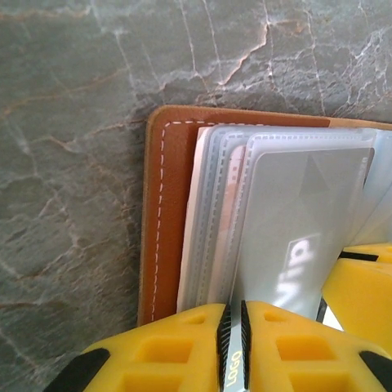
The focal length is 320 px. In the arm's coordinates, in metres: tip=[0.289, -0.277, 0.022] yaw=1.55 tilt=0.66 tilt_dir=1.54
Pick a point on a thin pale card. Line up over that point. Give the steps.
Thin pale card: pixel (234, 367)
Going straight down, the gripper lands at: (231, 314)
Gap right in the image ~ 0.002 m
Gap up in the image ~ -0.026 m
Image right, in the arm's axes = (cos(yaw), sin(yaw)) = (cos(1.55), sin(1.55)) = (0.021, 1.000)
Image up, in the arm's axes = (-sin(yaw), cos(yaw)) = (-1.000, 0.021)
Move = gap right * image right + gap up * image up = 0.002 * (0.021, 1.000) + (-0.026) * (-1.000, 0.021) = (0.026, 0.001) m
Goal = tip + move = (0.289, -0.277) + (0.026, 0.001) = (0.315, -0.276) m
Length of the move = sqrt(0.026**2 + 0.001**2) = 0.026 m
Already lined up (within 0.02 m)? 0.026 >= 0.02, so no
